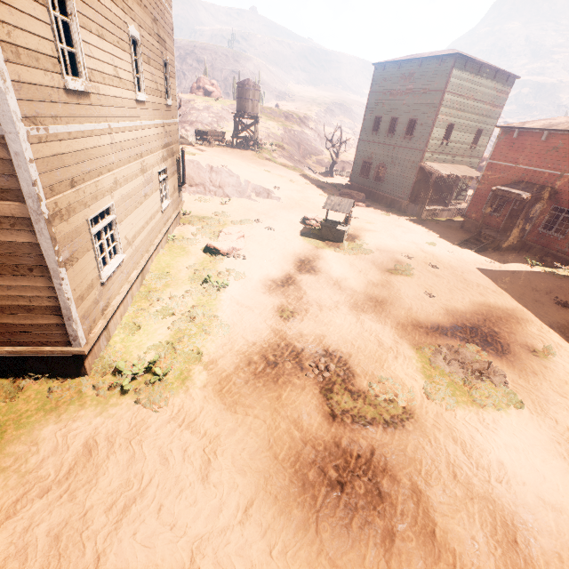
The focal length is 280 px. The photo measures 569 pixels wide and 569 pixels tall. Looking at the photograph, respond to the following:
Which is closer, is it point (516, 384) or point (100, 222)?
point (100, 222)

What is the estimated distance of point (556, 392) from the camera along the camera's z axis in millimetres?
7926

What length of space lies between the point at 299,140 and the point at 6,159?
48036 millimetres

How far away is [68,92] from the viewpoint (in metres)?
5.14

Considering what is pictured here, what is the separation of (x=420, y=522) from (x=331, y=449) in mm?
1807

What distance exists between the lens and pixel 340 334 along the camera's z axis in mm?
9031

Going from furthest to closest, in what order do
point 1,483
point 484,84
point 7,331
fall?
point 484,84, point 7,331, point 1,483

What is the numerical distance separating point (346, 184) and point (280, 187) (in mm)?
11995

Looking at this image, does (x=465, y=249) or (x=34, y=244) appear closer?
(x=34, y=244)

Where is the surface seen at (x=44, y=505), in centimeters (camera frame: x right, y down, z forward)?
(-374, 344, 443)

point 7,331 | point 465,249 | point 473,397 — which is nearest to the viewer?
point 7,331

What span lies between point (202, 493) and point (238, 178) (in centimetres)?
2112

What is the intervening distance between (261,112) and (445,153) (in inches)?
1394

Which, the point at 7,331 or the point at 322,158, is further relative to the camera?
the point at 322,158

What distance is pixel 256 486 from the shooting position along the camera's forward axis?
503 centimetres

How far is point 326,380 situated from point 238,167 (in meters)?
21.6

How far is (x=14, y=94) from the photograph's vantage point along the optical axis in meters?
3.89

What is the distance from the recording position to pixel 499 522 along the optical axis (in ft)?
16.4

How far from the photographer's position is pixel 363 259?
48.0 feet

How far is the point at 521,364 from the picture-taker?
874 centimetres

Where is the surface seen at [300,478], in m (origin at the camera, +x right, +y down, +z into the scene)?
(0.30, 3.57, 5.23)

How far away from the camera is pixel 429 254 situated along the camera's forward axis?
1620 centimetres

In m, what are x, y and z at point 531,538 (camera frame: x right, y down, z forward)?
(4.21, 4.33, 4.85)
